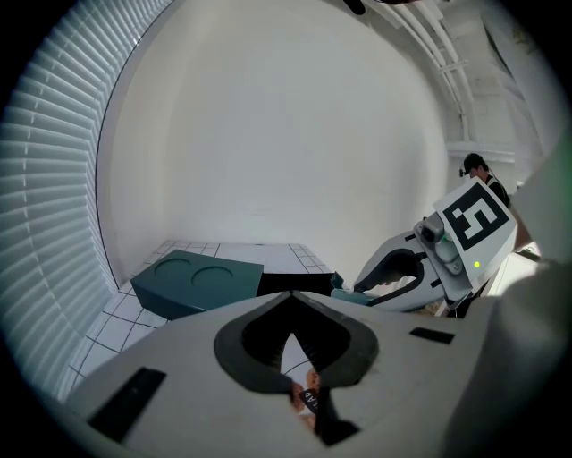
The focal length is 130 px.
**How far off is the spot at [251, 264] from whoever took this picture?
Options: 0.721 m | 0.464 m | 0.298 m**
0.298 m

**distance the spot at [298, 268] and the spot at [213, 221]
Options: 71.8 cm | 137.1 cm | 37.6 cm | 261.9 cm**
37.6 cm

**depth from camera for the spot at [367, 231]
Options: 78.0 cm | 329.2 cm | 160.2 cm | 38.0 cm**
78.0 cm

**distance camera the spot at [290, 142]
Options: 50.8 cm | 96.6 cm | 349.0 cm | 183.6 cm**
50.8 cm

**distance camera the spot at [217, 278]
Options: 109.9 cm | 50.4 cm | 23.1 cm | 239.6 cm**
23.1 cm

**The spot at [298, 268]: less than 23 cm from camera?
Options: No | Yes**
No

